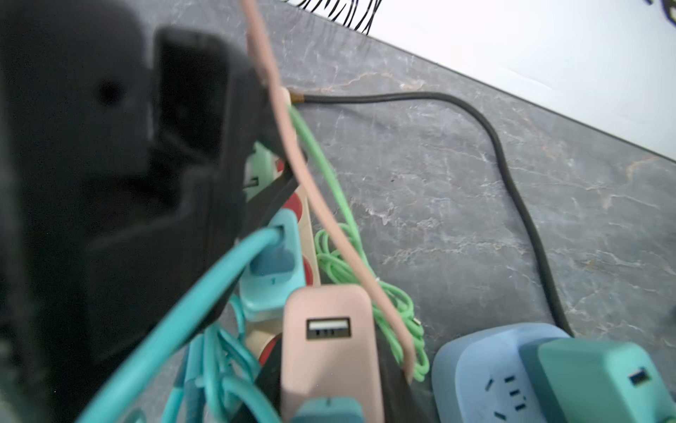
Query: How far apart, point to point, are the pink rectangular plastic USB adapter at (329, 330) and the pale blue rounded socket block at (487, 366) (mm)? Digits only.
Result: 131
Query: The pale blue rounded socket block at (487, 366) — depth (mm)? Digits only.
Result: 140
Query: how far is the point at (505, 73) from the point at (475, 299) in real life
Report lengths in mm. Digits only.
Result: 301
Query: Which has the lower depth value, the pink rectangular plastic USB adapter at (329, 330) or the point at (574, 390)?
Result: pink rectangular plastic USB adapter at (329, 330)
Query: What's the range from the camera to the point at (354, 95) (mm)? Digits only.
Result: 260
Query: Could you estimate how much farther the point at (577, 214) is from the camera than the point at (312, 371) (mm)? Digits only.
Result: 176
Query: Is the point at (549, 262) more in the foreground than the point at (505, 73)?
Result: yes
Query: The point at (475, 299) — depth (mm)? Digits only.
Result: 187
